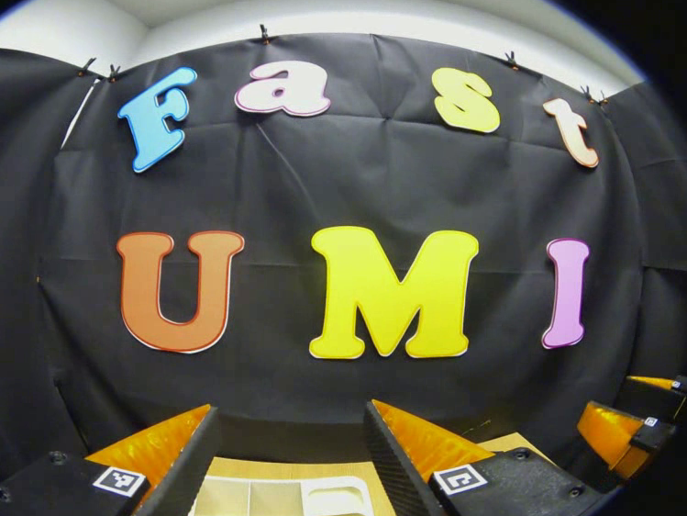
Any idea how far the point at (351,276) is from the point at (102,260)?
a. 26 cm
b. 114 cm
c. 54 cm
c
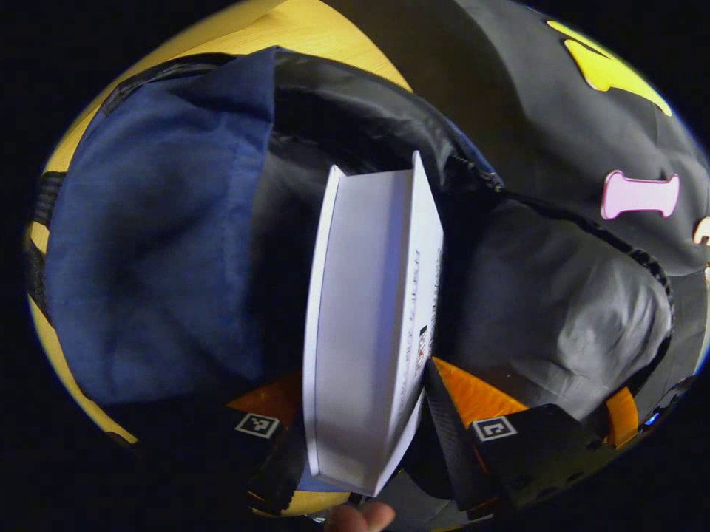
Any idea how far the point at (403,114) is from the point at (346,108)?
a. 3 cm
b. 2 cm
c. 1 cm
a
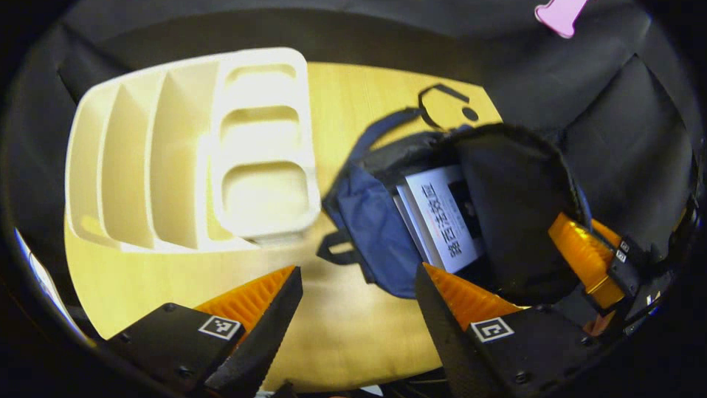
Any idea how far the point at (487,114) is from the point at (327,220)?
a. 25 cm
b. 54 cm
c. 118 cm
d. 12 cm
b
